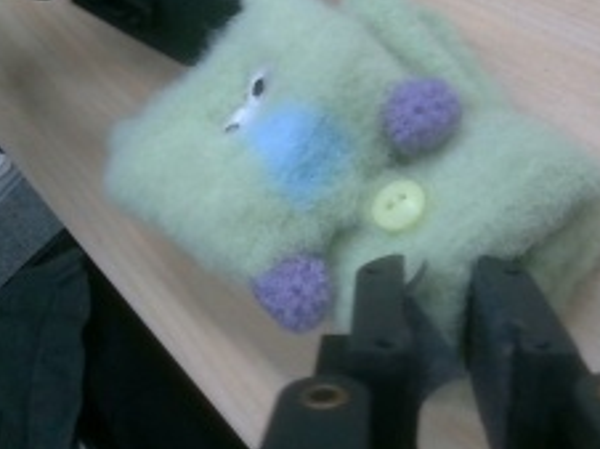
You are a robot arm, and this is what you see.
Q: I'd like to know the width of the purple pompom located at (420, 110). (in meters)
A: Around 0.016 m, I'd say.
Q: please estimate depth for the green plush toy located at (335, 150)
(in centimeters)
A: Somewhere near 12.5 cm.
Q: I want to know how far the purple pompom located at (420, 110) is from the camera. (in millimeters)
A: About 109 mm from the camera.
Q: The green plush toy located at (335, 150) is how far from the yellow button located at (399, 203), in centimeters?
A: They're about 2.2 cm apart.
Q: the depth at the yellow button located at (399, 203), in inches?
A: Around 4.5 in.
